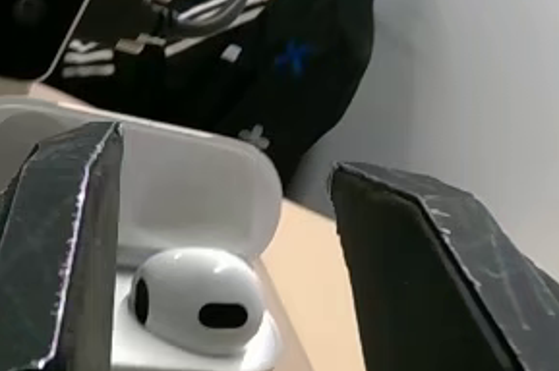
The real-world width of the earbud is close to 1.8 centimeters.
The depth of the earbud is 10.7 centimeters.
